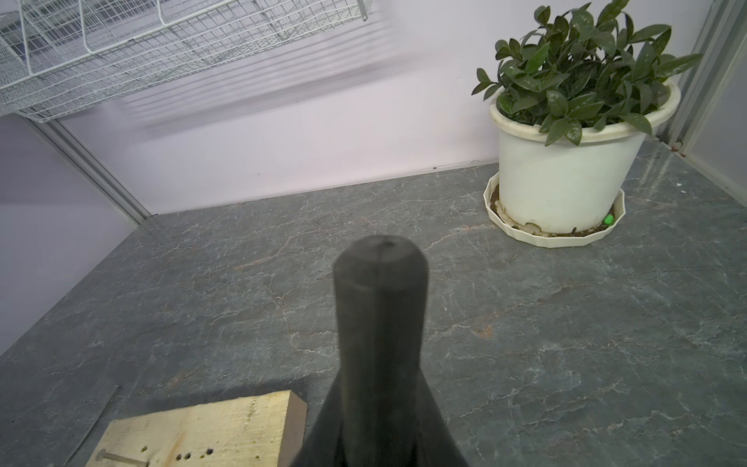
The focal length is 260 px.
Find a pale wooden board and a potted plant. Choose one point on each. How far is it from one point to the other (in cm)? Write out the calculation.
Pale wooden board: pixel (250, 430), depth ≈ 23.1 cm
Potted plant: pixel (582, 98), depth ≈ 23.1 cm
Offset in the image plane ≈ 40.2 cm
Depth offset = 23.1 - 23.1 = 0.0 cm
Straight-line distance = sqrt(offset in the image plane^2 + depth offset^2) = sqrt(40.2^2 + 0.0^2) = 40.2 cm
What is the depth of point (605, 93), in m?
0.241
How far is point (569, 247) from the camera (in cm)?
32.4
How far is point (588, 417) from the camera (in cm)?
21.3
